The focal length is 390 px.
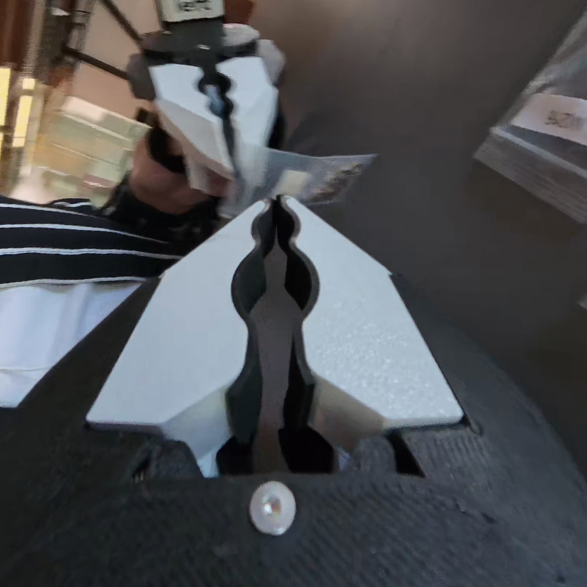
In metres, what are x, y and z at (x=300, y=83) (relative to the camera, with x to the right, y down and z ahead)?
(0.006, -0.157, 0.271)

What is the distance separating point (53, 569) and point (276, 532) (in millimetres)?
26

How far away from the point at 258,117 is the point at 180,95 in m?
0.042

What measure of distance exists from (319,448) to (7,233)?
0.762 feet

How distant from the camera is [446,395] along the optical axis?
7.3 cm

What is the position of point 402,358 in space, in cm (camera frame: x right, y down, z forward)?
(2.0, 1.1, 7.8)

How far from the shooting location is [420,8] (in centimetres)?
16.7

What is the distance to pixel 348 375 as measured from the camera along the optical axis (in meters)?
0.075

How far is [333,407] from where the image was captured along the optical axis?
0.238 ft

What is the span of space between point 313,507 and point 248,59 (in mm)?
224

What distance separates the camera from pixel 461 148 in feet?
0.433

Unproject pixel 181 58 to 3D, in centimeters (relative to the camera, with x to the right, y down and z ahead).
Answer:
(-6.4, -13.6, 20.6)

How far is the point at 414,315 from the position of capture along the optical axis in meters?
0.087

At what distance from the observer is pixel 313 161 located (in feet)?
0.482

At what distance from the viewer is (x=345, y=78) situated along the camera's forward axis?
0.702ft

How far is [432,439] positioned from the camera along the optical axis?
67 mm
